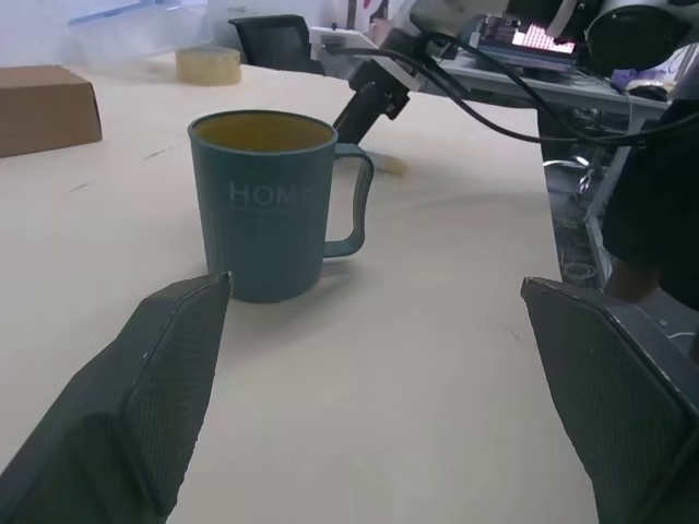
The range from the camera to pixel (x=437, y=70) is 0.389 m.
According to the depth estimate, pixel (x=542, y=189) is 0.442 m from the camera.
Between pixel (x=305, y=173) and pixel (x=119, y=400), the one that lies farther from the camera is pixel (x=305, y=173).
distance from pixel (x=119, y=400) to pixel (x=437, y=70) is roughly 0.401 m
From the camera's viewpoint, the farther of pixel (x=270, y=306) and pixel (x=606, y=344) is pixel (x=270, y=306).
